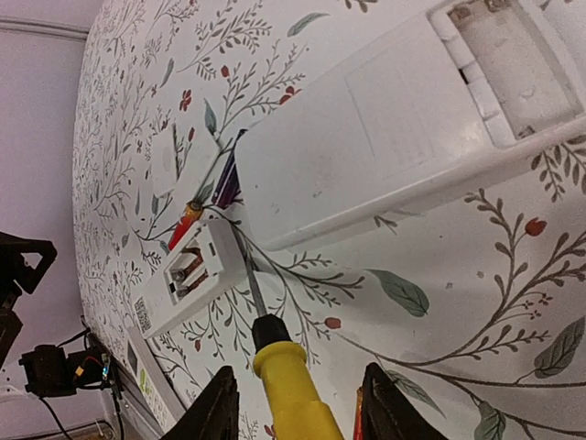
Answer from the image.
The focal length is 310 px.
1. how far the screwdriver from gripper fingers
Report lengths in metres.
0.025
